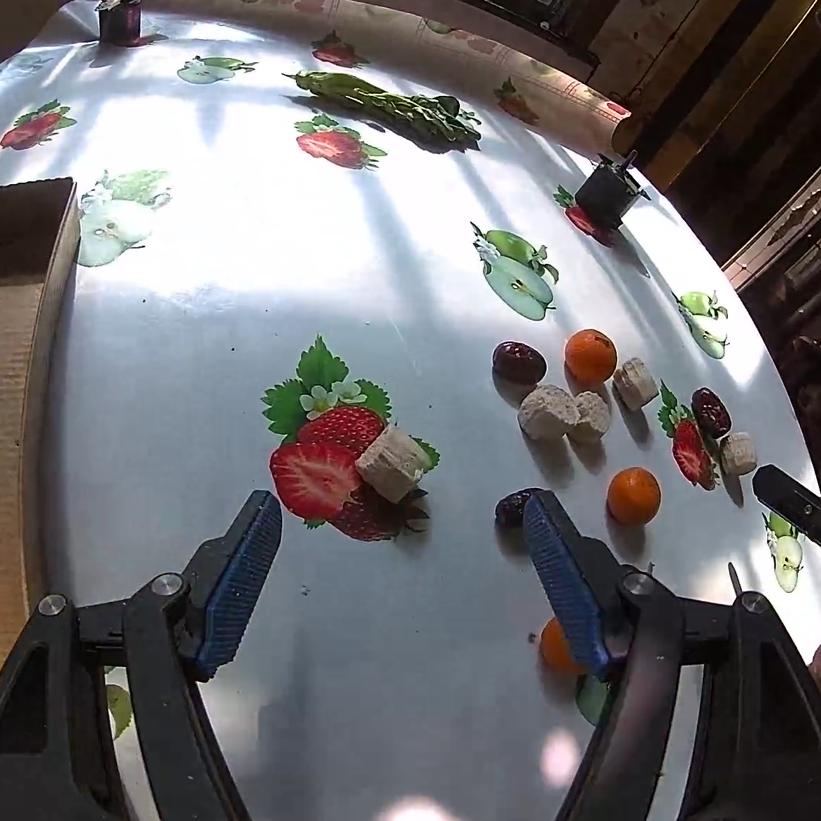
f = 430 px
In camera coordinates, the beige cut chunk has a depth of 161 mm.
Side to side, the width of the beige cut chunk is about 24 mm.
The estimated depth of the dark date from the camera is 176 mm.
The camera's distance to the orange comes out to 200 mm.
